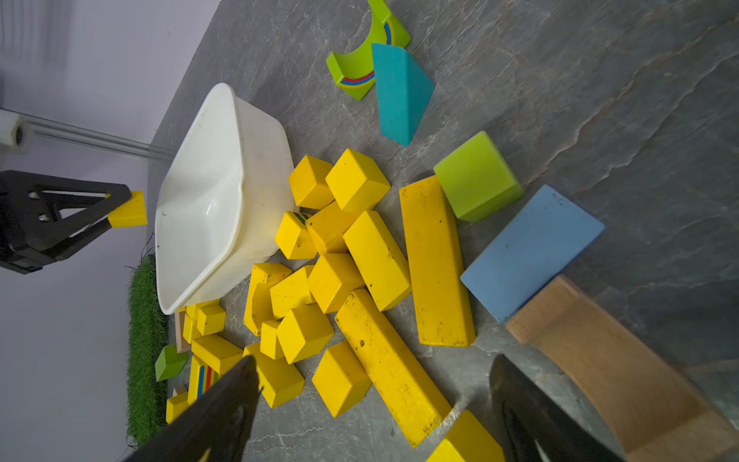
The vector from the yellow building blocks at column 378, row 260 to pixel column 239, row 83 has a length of 35.2cm.
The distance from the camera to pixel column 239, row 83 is 37.7cm.
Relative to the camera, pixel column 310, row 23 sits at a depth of 27.6cm.
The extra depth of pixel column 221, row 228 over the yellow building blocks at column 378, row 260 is 19.2cm.
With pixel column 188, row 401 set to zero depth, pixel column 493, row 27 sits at -18.0cm.
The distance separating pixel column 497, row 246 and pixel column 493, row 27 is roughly 12.4cm.
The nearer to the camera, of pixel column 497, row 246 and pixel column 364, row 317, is pixel column 497, row 246.
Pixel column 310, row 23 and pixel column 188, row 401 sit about 45.1cm from each other.
